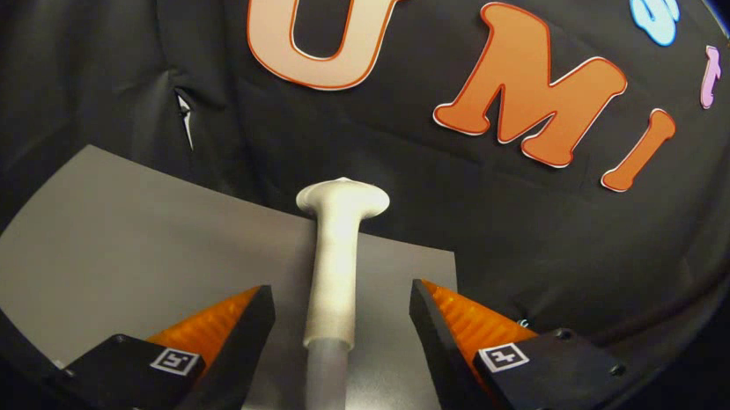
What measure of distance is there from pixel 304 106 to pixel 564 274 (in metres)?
1.225

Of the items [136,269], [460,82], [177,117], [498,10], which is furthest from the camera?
[177,117]

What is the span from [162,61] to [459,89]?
0.752 m

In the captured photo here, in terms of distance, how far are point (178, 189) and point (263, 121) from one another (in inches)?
19.55

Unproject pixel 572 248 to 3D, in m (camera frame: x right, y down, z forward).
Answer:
(0.773, 0.207, 0.860)

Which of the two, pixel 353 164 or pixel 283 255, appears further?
pixel 353 164

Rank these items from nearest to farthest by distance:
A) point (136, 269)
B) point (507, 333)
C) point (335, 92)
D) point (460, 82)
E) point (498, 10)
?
point (507, 333) < point (136, 269) < point (498, 10) < point (460, 82) < point (335, 92)

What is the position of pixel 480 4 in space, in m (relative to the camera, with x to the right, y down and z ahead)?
(0.232, -0.424, 0.385)

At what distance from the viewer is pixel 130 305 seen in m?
0.186

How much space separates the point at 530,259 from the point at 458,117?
716 mm

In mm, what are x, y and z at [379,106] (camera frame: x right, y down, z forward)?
(36, -253, 617)

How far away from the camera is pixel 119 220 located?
229mm

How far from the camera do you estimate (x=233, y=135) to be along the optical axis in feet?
2.560

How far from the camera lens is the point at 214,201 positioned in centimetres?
29.5

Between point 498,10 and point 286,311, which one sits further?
point 498,10

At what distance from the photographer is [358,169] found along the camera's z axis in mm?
777

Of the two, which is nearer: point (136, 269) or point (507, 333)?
point (507, 333)

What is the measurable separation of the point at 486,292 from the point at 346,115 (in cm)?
106.1

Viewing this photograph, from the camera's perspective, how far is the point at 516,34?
417mm

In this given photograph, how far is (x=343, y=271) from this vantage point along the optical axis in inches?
9.15

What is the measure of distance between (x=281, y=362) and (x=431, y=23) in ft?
2.092

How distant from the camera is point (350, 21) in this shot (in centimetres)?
46.6

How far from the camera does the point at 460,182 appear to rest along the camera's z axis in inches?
29.29
